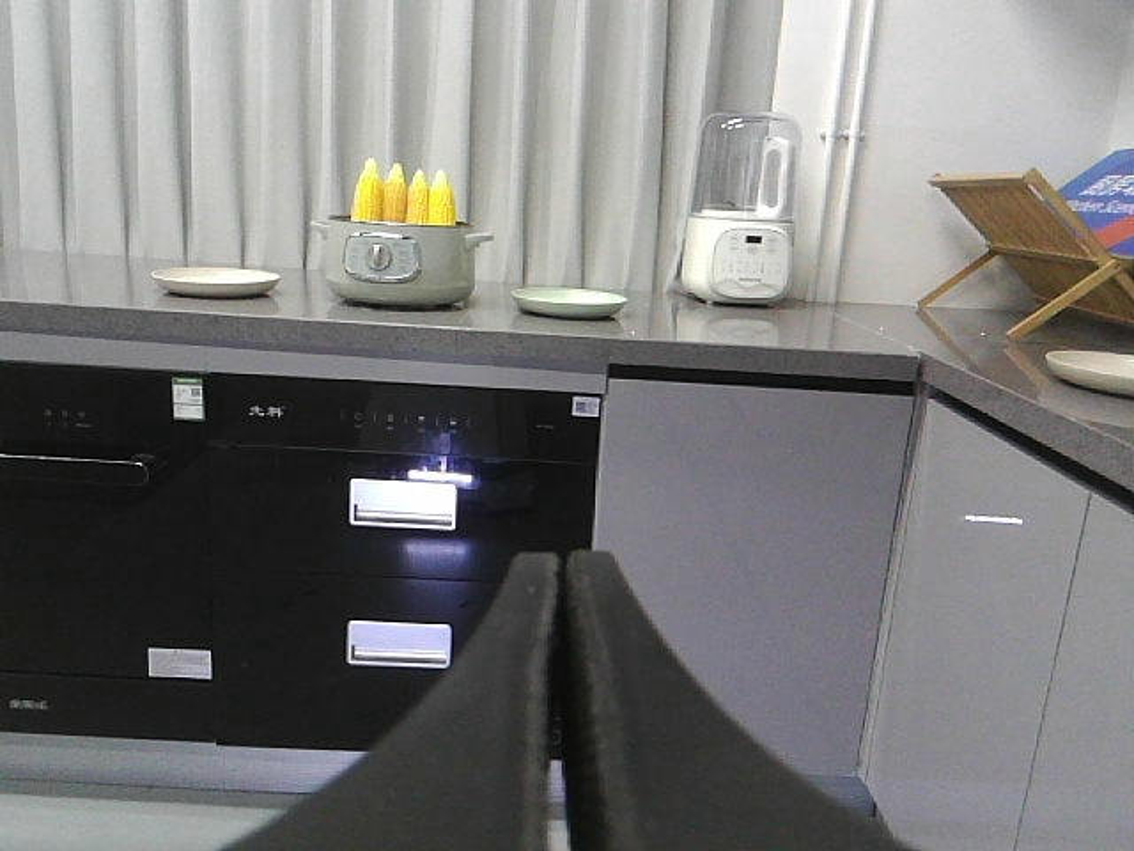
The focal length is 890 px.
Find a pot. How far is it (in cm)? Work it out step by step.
Location: (396, 265)
Opposite edges: (323, 258), (473, 267)
Apparent size = sqrt((473 - 323)^2 + (267 - 258)^2) = 150 px
Actual size: about 23.9 cm
Distance = focal length * actual size / apparent size = 890 * 23.9 / 150 = 141.8 cm
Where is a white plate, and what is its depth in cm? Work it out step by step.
Location: (569, 302)
Opposite edges: (516, 303), (624, 303)
Apparent size = 624 - 516 = 108 px
Actual size: about 17.6 cm
Distance = focal length * actual size / apparent size = 890 * 17.6 / 108 = 145.0 cm
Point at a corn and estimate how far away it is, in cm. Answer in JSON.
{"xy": [367, 190], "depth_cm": 148.4}
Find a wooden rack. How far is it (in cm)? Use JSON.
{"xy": [1025, 222], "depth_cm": 155.8}
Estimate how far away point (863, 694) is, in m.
1.453
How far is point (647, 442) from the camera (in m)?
1.337
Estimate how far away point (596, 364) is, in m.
1.302
